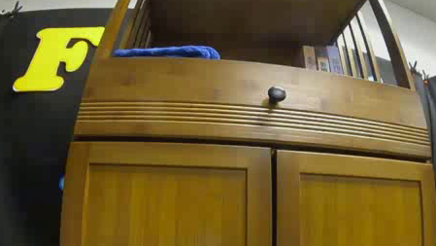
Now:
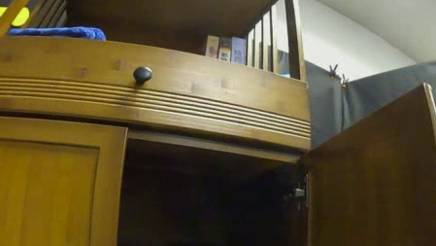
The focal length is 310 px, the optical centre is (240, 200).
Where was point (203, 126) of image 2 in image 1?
[339, 142]
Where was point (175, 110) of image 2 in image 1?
[311, 127]
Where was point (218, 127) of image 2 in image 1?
[352, 142]
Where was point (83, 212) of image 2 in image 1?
[238, 232]
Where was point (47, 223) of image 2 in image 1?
[202, 245]
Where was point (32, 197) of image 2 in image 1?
[184, 221]
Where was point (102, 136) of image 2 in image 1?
[247, 157]
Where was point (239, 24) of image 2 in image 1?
[326, 32]
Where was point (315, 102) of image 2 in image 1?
hidden
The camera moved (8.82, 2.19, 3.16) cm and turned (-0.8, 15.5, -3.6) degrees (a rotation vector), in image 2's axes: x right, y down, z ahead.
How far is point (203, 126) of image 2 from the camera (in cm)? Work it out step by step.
Same point in image 1: (339, 142)
Lens distortion: too large to triangulate
Depth by eye ≈ 44.3 cm
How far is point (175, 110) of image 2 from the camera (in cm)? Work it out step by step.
Same point in image 1: (311, 127)
Lens distortion: too large to triangulate
Depth by eye ≈ 43.0 cm
